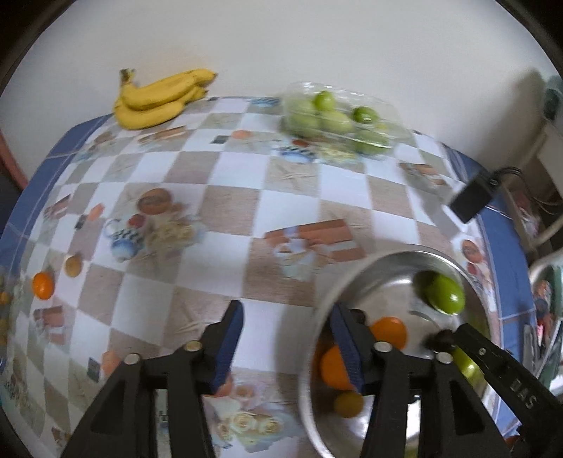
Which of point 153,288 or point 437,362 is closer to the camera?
point 437,362

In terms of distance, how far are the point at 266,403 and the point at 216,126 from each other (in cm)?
37.6

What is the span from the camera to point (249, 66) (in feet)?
1.094

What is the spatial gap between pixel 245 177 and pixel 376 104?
0.282 m

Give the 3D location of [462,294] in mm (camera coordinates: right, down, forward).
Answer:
(196, 65, 165)

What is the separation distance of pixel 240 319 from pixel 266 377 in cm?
8.9

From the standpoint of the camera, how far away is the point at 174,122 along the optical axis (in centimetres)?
33.1

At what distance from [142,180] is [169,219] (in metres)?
0.094

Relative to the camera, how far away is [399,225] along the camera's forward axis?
239 mm

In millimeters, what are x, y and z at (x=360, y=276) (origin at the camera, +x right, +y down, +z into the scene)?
(68, 40, 174)

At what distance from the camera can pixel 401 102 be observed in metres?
0.337

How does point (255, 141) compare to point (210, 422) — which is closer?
point (210, 422)

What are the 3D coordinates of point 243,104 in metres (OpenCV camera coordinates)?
(-0.073, -0.241, 0.365)

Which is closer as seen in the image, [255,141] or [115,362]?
[115,362]

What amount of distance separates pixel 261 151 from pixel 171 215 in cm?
14.6

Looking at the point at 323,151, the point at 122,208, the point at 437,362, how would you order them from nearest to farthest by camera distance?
the point at 437,362 → the point at 122,208 → the point at 323,151

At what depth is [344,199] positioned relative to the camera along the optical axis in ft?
0.825

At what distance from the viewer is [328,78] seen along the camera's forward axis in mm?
338

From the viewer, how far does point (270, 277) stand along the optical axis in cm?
19.7

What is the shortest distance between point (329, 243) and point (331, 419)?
17.1 cm

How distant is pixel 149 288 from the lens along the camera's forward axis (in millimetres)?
181

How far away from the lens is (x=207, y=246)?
20.8 cm

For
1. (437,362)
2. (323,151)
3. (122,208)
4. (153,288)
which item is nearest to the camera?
(437,362)
